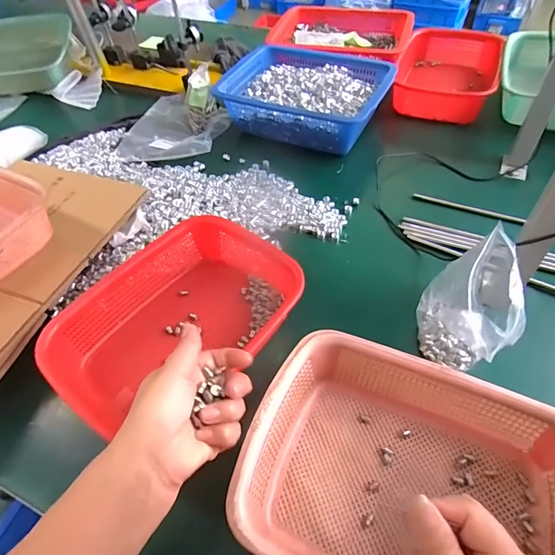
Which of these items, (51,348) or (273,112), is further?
(273,112)

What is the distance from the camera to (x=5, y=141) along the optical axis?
80.0 cm

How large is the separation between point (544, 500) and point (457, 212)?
415mm

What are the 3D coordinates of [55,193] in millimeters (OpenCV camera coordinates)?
(-373, -141, 677)

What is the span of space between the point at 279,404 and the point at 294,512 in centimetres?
10.3

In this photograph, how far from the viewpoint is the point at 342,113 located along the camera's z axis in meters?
0.748

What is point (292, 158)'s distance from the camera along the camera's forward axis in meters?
0.783

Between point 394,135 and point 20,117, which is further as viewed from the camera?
point 20,117

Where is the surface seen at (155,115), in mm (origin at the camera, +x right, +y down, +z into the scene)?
(-265, -352, 877)

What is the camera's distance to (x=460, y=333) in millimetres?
412

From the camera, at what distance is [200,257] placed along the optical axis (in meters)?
0.593

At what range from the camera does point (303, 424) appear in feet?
1.443

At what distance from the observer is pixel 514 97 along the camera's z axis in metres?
0.784

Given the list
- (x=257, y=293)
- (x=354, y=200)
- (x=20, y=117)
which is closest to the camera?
(x=257, y=293)

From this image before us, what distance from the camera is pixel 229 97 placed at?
790 mm

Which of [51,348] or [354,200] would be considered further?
[354,200]

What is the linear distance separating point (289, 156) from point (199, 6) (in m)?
1.130

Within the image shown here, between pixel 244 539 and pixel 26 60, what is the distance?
1.308m

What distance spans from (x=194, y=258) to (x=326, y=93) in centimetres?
44.1

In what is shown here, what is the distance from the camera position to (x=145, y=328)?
21.47 inches

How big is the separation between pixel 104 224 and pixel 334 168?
16.32 inches

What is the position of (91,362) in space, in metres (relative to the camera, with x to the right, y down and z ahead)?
(-0.236, 0.108, 0.511)

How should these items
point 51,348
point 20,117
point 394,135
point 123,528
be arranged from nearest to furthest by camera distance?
point 123,528
point 51,348
point 394,135
point 20,117
